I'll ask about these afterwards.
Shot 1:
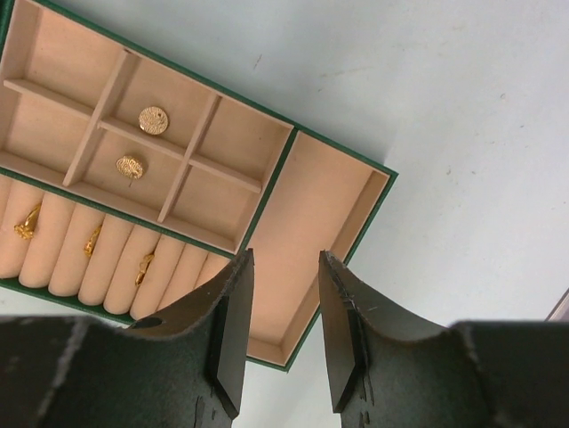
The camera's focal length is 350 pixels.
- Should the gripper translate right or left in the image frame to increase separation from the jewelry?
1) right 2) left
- 1
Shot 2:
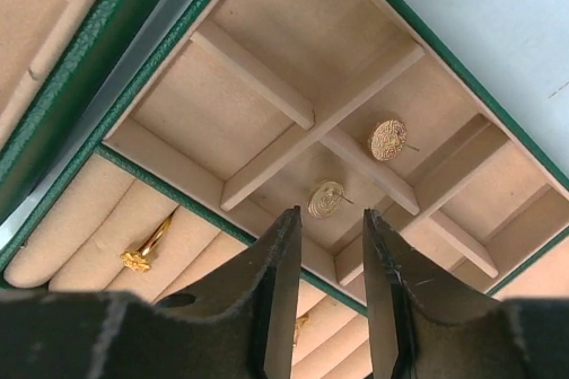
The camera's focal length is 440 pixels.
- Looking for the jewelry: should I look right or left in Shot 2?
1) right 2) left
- 1
